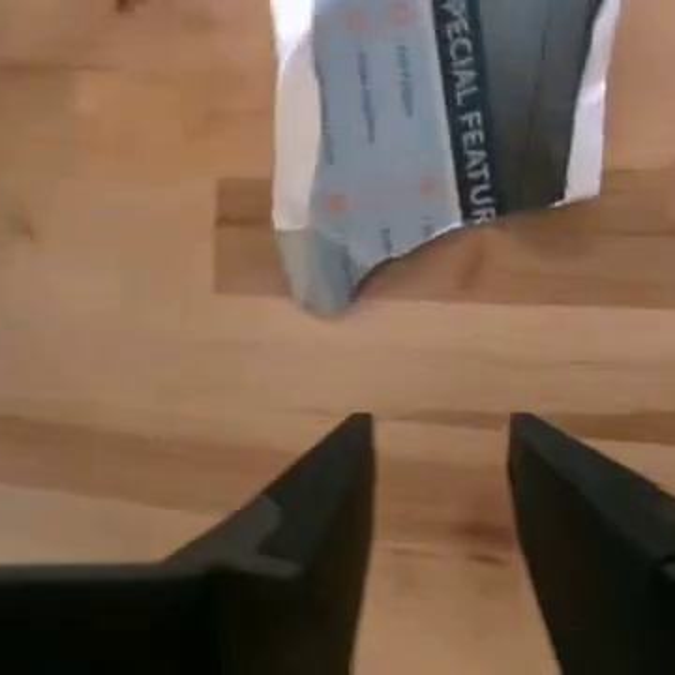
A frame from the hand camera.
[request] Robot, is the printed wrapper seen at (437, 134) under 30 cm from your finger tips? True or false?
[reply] True
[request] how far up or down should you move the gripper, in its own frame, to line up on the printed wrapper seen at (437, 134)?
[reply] Up by 4.8 cm
